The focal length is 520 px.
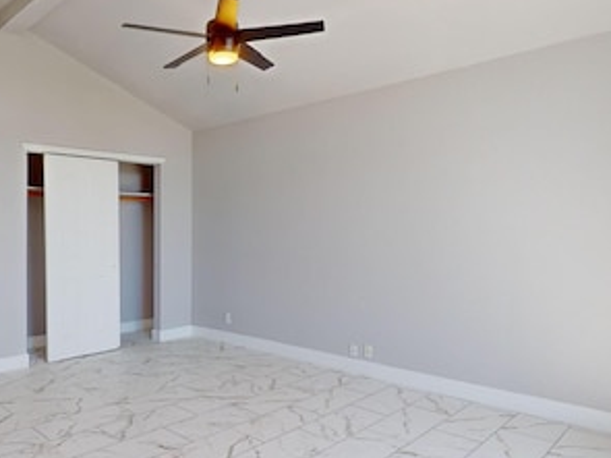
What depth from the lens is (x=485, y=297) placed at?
4.33m

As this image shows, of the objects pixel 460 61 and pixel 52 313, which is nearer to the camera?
pixel 460 61

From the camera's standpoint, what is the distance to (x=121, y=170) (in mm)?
6364

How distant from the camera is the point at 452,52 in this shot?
4.26 meters

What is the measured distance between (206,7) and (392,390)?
11.5ft

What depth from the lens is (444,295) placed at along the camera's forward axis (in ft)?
14.9

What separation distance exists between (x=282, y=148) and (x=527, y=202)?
2458mm

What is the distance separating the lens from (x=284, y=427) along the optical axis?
12.0 feet

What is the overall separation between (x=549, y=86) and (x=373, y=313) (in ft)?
7.57

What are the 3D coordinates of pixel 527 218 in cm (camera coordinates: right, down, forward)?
(159, -7, 415)

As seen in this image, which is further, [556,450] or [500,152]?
[500,152]

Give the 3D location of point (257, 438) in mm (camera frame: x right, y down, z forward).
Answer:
(-346, 1403, 3448)

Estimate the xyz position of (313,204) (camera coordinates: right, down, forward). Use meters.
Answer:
(0.03, -0.25, 5.34)

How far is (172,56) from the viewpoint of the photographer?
485cm

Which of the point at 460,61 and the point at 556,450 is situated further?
the point at 460,61

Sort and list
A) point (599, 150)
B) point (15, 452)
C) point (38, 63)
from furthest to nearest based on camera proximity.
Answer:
point (38, 63), point (599, 150), point (15, 452)

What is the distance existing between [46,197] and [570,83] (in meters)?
4.71

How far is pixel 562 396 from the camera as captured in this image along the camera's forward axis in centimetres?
401

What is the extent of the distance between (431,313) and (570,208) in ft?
4.36

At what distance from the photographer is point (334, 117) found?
16.9 ft

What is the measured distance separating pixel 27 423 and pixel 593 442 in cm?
383

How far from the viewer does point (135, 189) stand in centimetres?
653

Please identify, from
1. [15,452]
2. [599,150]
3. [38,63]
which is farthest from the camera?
[38,63]
